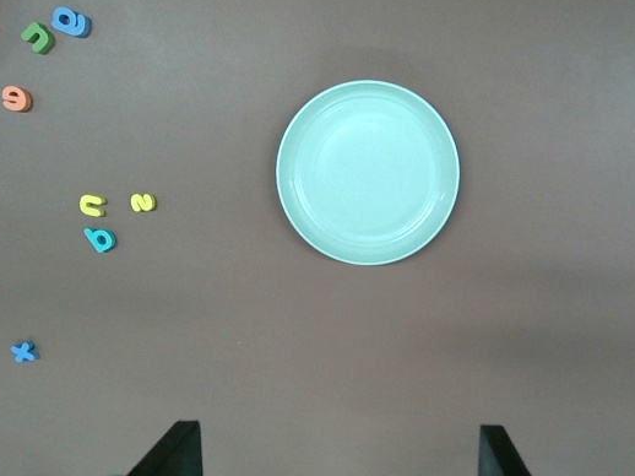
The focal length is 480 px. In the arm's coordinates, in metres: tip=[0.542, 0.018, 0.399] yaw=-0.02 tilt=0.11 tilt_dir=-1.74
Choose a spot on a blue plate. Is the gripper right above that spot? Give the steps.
Blue plate: pixel (368, 162)
Spot straight below the gripper: (368, 238)
Error right in the image ≈ 0.001 m
Error up in the image ≈ 0.086 m
Image right, in the arm's axes = (cos(yaw), sin(yaw)) = (cos(-0.02), sin(-0.02)) = (1.000, -0.020)
Image up, in the arm's axes = (-sin(yaw), cos(yaw)) = (0.020, 1.000)
Move = error right × image right + error up × image up = 0.001 × (1.000, -0.020) + 0.086 × (0.020, 1.000) = (0.003, 0.086) m
New position = tip + move = (0.542, 0.018) + (0.003, 0.086) = (0.545, 0.104) m
Distance to move = √(0.003² + 0.086²) = 0.086 m
Lined up (within 0.02 m)? 0.086 ≥ 0.02, so no
